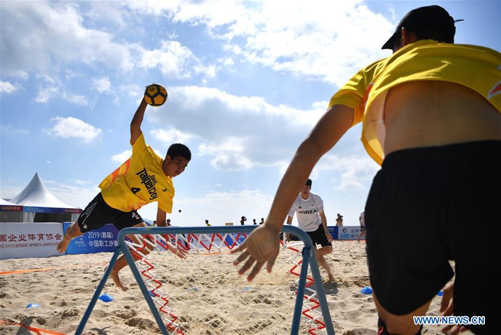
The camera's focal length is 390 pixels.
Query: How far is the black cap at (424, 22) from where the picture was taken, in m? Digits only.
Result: 1.262
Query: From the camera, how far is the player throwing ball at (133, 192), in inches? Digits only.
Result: 126.6
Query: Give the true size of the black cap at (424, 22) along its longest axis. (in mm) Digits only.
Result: 280
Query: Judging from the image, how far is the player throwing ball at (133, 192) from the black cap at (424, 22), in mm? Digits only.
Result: 2574
